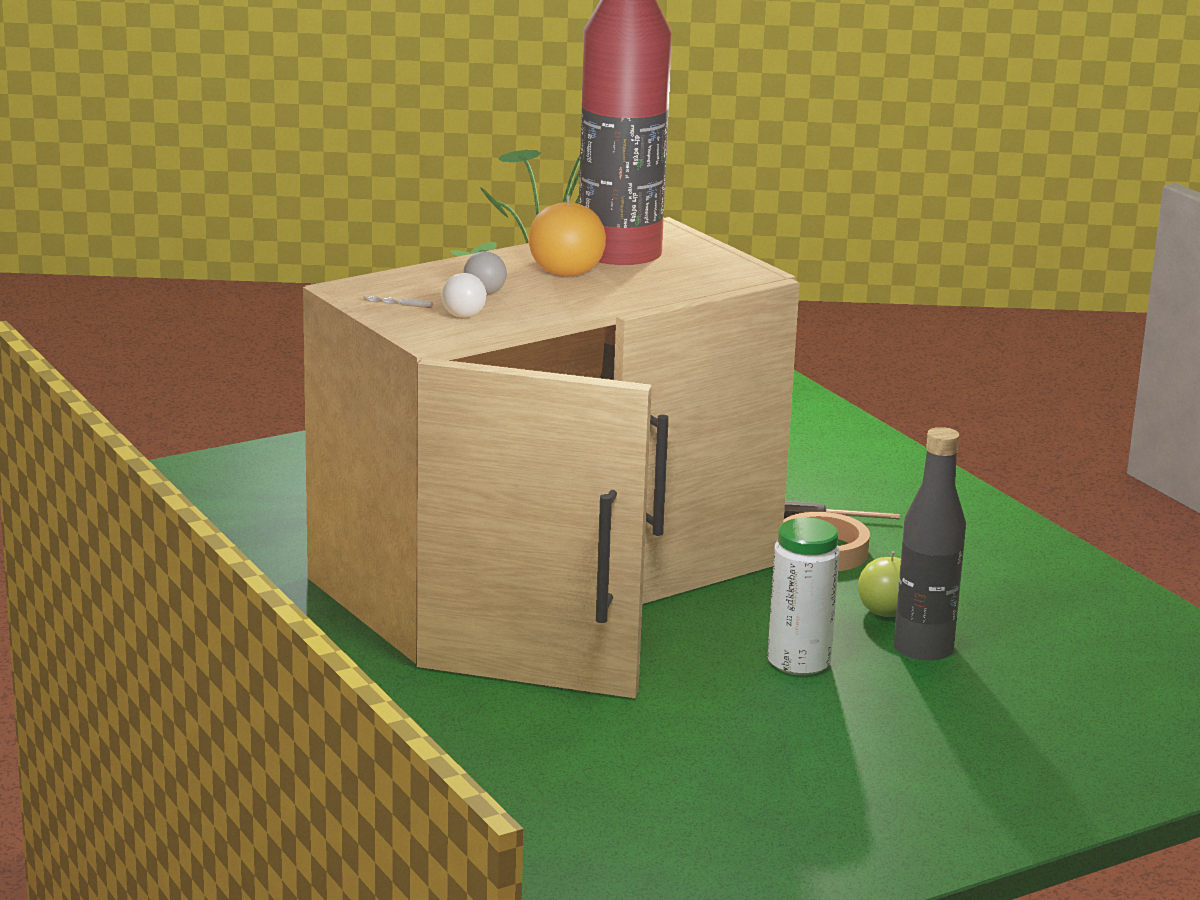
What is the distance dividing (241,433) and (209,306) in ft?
2.28

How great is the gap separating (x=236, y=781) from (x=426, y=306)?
492mm

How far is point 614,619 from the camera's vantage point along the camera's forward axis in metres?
2.39

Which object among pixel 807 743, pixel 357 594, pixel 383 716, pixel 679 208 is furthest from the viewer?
pixel 679 208

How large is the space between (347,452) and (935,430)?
1.881 ft

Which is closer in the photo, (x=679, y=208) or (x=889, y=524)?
(x=889, y=524)

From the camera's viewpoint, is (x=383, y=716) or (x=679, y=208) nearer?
(x=383, y=716)

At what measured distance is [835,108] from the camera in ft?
17.70

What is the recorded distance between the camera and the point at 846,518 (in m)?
2.75

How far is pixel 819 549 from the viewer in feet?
7.93

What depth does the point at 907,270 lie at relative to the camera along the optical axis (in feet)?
18.16

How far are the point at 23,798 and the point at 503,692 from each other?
0.82 m

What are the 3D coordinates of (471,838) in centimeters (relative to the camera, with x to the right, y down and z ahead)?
(-9.5, 28.7, 188.2)

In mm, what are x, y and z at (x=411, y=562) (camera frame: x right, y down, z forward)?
(-180, 108, 2433)

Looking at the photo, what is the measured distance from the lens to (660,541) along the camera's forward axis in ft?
8.46

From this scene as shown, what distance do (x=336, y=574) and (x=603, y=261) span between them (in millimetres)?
418

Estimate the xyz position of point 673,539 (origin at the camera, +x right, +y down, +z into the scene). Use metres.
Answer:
(0.075, 0.091, 2.589)

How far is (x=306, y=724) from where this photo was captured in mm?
2133

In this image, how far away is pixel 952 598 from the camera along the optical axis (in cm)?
249.0

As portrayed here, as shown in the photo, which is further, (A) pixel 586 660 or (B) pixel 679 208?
(B) pixel 679 208

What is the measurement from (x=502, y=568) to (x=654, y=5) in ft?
1.92

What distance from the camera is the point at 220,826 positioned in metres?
2.37

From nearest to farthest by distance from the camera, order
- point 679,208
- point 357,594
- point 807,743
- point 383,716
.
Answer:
point 383,716 → point 807,743 → point 357,594 → point 679,208
